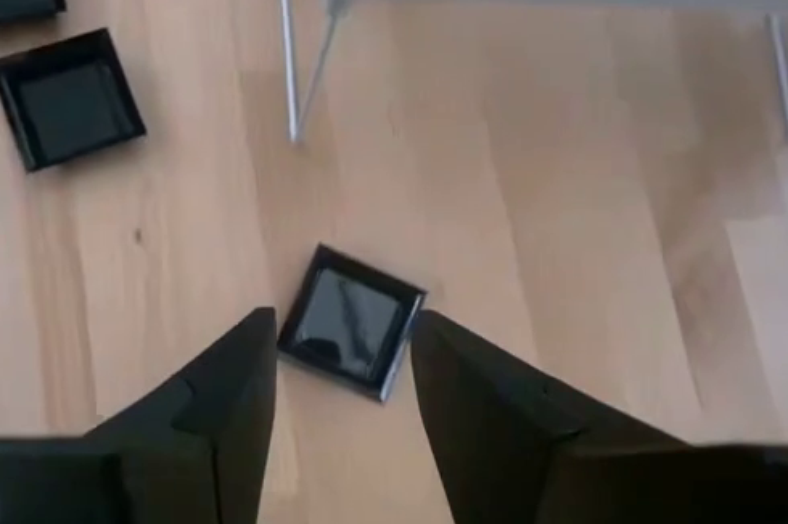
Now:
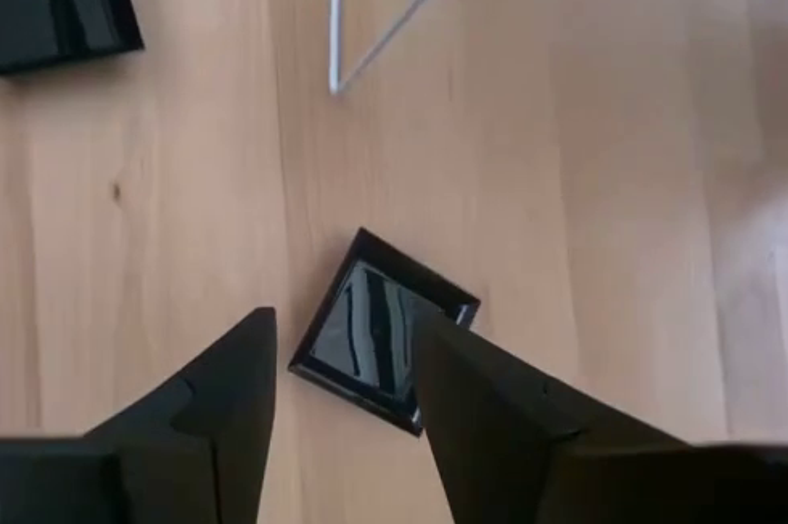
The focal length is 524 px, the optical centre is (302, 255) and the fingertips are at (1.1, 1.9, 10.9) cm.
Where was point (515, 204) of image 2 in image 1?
[458, 211]
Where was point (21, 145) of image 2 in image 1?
[70, 210]
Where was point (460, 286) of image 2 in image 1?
[407, 281]
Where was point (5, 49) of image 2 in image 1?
[55, 146]
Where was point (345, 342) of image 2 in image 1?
[321, 333]
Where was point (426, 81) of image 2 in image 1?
[370, 121]
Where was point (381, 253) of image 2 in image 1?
[339, 260]
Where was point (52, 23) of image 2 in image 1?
[84, 123]
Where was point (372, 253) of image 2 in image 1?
[332, 261]
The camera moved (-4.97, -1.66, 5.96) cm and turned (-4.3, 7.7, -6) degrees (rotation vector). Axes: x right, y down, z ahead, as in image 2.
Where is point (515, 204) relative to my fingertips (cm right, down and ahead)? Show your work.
In image 1: (458, 211)
Lens distortion: small
With the camera's turn undone = (458, 211) rotated by (4.3, -7.7, 6) degrees = (391, 186)
Disparity in x = 391 − 515 = -124 px
Pixels from centre = 391 − 302 = 89 px
Depth = (focal length × move right − pixels from centre × move ahead) / disparity = (524 × (-4.97) − 89 × 5.96) / (-124) = (-2604.28 − 530.44) / (-124) = -3134.72 / (-124) = 25.3 cm
Right of the camera = (x − centre x) × depth / focal length = (515 − 302) × 25.3 / 524 = 10.3 cm
Down from the camera = (y − centre y) × depth / focal length = (204 − 255) × 25.3 / 524 = -2.5 cm
From the fingertips = (right, down, depth) − fingertips = (10.3, -2.5, 25.3) − (1.1, 1.9, 10.9) = (9.2, -4.4, 14.4) cm
Would the fingertips close on that exact spot? no
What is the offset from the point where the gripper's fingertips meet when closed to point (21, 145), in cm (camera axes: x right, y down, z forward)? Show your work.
In image 1: (70, 210)
Lens distortion: small
With the camera's turn undone = (70, 210) rotated by (4.3, -7.7, 6) degrees = (-15, 135)
Disparity in x = -15 − 21 = -36 px
Pixels from centre = -15 − 302 = -317 px
Depth = (focal length × move right − pixels from centre × move ahead) / disparity = (524 × (-4.97) − (-317) × 5.96) / (-36) = (-2604.28 − (-1889.32)) / (-36) = -714.96 / (-36) = 19.9 cm
Right of the camera ≈ -10.8 cm
Down from the camera ≈ -4.2 cm
From the fingertips = (right, down, depth) − fingertips = (-10.8, -4.2, 19.9) − (1.1, 1.9, 10.9) = (-11.9, -6.1, 9.0) cm
Would the fingertips close on that exact spot? no
